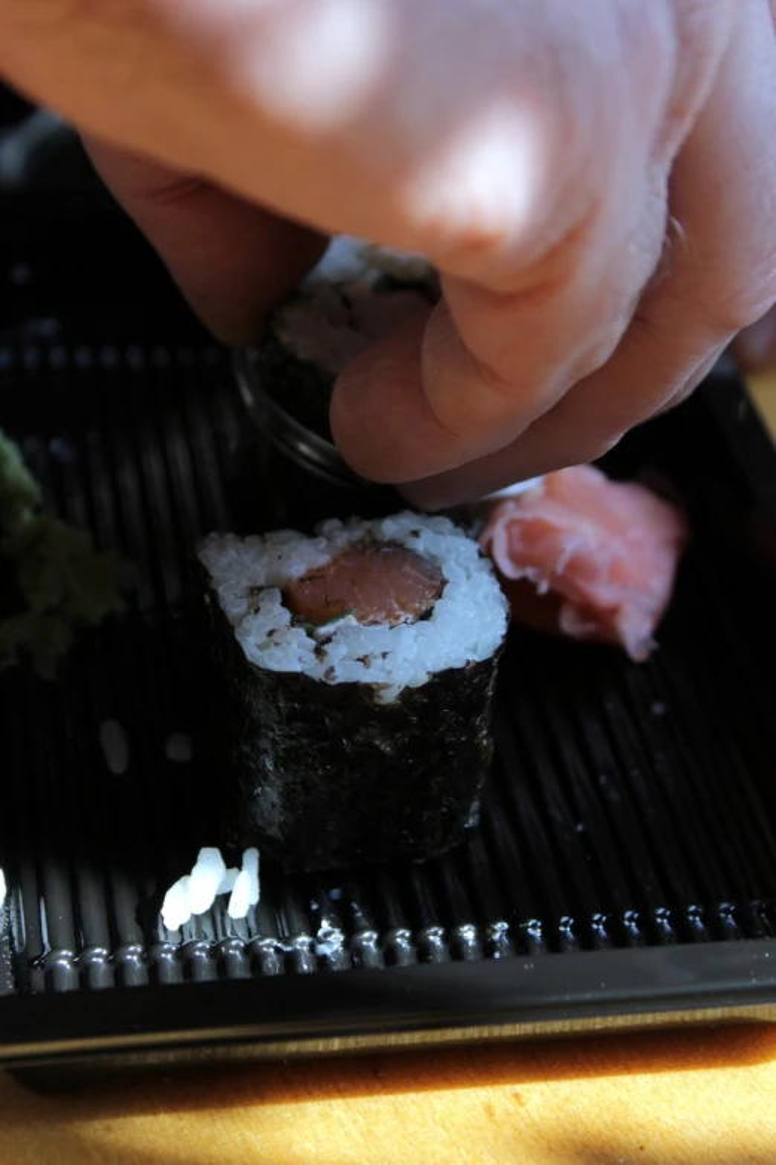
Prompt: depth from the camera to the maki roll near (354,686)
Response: About 18.2 cm

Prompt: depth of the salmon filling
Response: About 19.2 cm

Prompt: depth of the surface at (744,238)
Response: About 16.7 cm

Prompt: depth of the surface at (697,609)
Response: About 22.4 cm

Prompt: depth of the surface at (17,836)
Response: About 19.0 cm

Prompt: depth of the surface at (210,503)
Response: About 22.4 cm

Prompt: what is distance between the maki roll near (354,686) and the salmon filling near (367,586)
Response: About 1.3 cm

